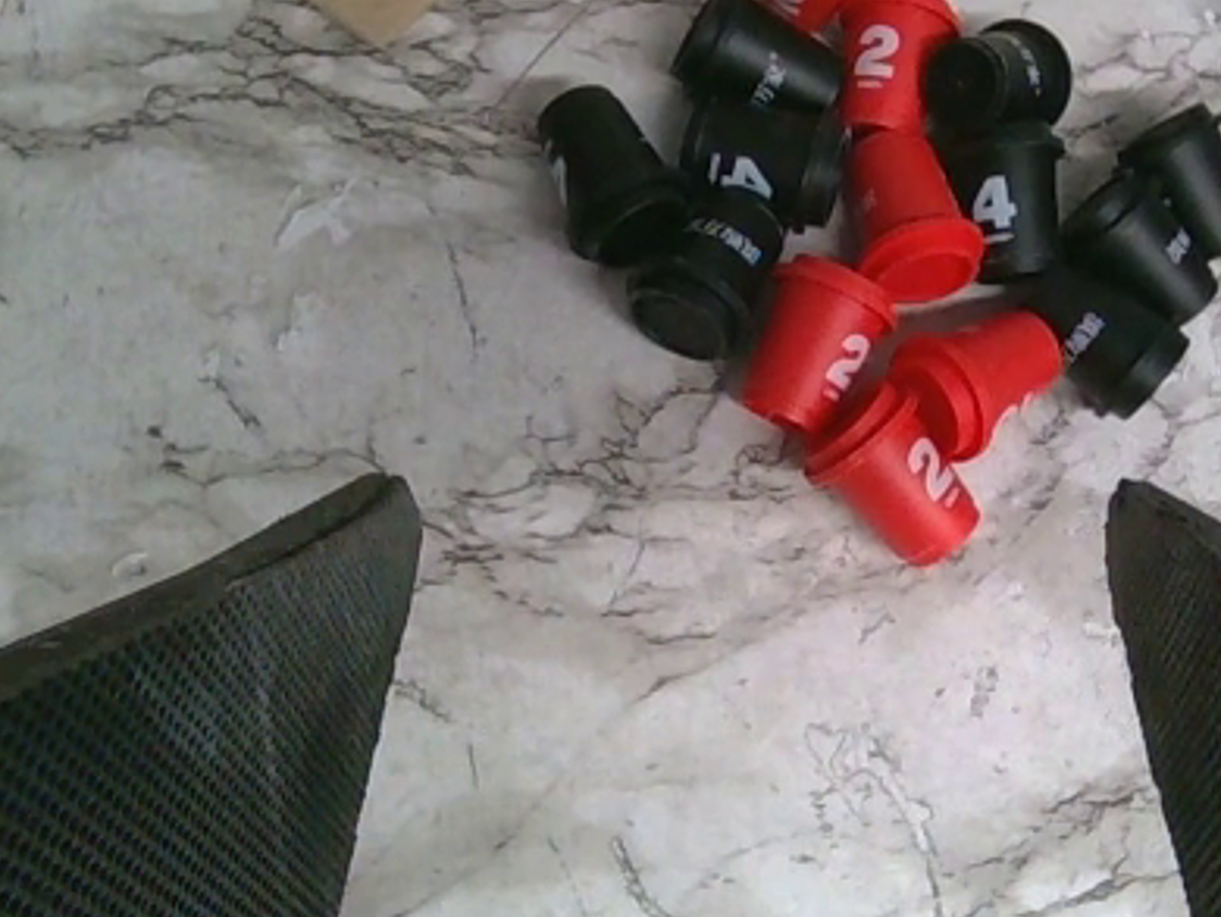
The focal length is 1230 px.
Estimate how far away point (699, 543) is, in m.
0.33
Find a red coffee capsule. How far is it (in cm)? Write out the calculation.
Pixel: (884, 461)
Opposite edges: (845, 422), (956, 545)
Size in pixels = √((956 − 845)² + (545 − 422)²) = 166 px
Real size ≈ 4.3 cm
Depth = focal length × real size ÷ size in pixels = 1230 × 4.3 ÷ 166 = 31.9 cm
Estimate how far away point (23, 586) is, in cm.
28.8
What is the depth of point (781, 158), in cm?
33.2
